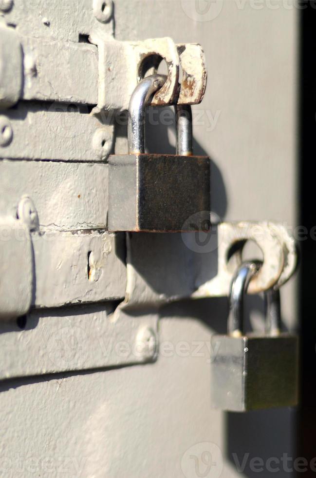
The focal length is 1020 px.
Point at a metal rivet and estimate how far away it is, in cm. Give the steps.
Position in the image: (27, 212)
Opposite edges: (22, 196), (33, 229)
Apparent size = sqrt((33 - 22)**2 + (229 - 196)**2) = 35 px
True size ~ 1.7 cm
Distance from the camera = focal length * true size / apparent size = 1020 * 1.7 / 35 = 49.5 cm
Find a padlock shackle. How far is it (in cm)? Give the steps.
Position in the image: (139, 110)
Opposite edges: (129, 153), (151, 74)
Apparent size = sqrt((151 - 129)**2 + (153 - 74)**2) = 82 px
True size ~ 4.1 cm
Distance from the camera = focal length * true size / apparent size = 1020 * 4.1 / 82 = 51.0 cm
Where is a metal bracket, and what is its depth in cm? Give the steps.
Position in the image: (144, 63)
Opposite edges: (99, 69), (206, 72)
Apparent size = sqrt((206 - 99)**2 + (72 - 69)**2) = 107 px
True size ~ 5.5 cm
Distance from the camera = focal length * true size / apparent size = 1020 * 5.5 / 107 = 52.4 cm
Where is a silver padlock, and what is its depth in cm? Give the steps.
Position in the image: (158, 177)
Opposite edges: (150, 76), (163, 231)
Apparent size = sqrt((163 - 150)**2 + (231 - 76)**2) = 156 px
True size ~ 7.8 cm
Distance from the camera = focal length * true size / apparent size = 1020 * 7.8 / 156 = 51.0 cm
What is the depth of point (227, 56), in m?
0.611
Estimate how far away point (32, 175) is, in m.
0.503
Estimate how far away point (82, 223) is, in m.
0.527
